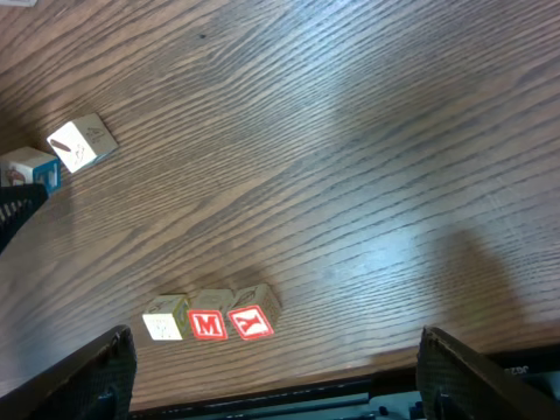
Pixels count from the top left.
Operator: Estimate how far the block at pixel (82, 141) sits to the left or right of the gripper tips.
Robot: 5.5 inches left
Operator: find the forward offset of the block at pixel (82, 141) from the fingertips along the gripper's axis
Robot: about 7.6 inches
Operator: How far do you have to raise or lower the gripper, in its own frame, to point straight at the block at pixel (82, 141)?
Robot: 0.1 inches up
